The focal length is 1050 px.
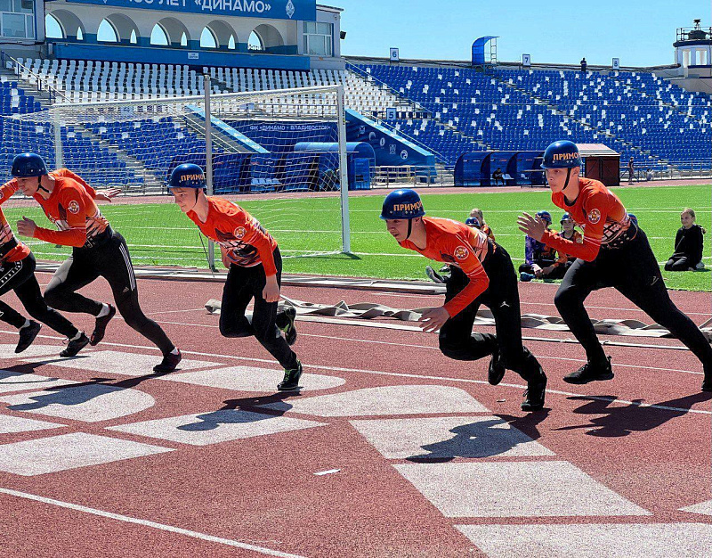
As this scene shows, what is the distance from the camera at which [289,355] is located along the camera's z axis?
8.05 metres

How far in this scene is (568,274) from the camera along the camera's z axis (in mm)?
7742

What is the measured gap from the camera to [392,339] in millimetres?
10594

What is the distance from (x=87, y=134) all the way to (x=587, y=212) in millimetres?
30835

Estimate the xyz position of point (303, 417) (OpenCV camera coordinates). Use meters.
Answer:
(-0.36, 0.93, 7.07)

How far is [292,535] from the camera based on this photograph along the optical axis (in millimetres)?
4633

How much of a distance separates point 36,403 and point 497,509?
3959 millimetres

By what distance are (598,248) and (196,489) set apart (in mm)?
3323

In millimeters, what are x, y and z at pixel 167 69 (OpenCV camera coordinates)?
(-10776, -11948, 60156)

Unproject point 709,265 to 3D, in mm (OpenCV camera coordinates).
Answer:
(5697, -222, 16922)

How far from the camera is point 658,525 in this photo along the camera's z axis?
185 inches

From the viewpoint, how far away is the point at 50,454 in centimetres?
612

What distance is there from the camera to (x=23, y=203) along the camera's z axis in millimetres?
30406

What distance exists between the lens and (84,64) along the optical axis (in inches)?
2235

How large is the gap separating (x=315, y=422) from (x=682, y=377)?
3.18 m

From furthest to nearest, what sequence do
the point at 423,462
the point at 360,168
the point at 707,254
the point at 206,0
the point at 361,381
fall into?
the point at 206,0
the point at 360,168
the point at 707,254
the point at 361,381
the point at 423,462

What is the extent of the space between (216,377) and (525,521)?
14.1 ft

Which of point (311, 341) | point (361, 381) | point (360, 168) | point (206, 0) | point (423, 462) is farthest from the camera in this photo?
point (206, 0)

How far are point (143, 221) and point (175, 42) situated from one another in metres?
35.5

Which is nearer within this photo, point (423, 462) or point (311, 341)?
point (423, 462)

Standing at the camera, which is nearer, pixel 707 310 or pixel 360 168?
pixel 707 310

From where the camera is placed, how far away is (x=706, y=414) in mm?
6969

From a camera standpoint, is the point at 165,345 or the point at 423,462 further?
the point at 165,345
